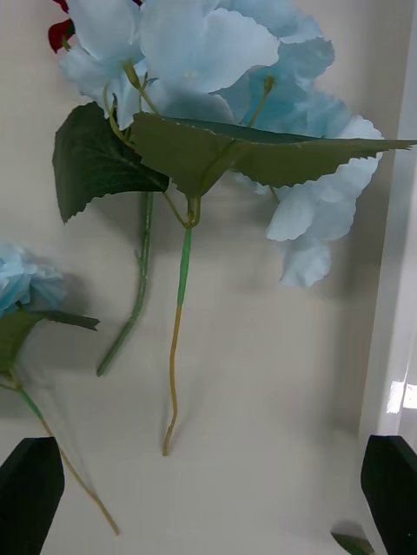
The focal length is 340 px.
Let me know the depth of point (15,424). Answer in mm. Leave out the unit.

316

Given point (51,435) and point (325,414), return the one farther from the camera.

point (51,435)

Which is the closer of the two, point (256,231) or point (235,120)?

point (235,120)

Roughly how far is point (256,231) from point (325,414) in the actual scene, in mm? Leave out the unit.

144

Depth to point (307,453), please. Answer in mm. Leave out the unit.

260

